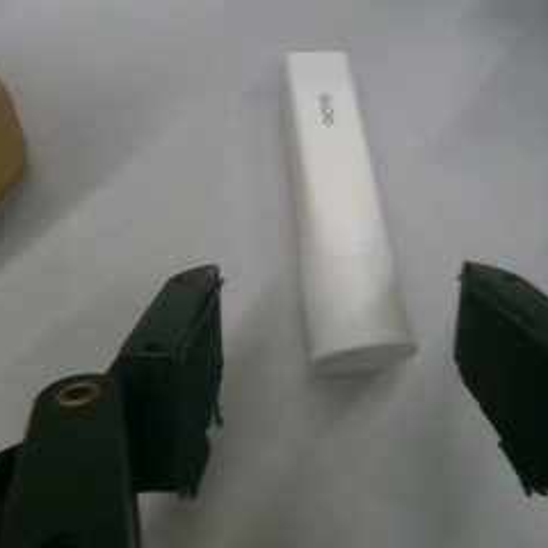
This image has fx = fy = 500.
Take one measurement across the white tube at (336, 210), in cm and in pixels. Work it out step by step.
Physical span ≈ 2.1 cm
Opposite edges: (297, 215), (381, 206)
Apparent span = √((381 - 297)² + (215 - 206)²) = 84 px
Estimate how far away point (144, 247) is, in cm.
13.4
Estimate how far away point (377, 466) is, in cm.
11.7
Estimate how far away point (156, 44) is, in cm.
16.3
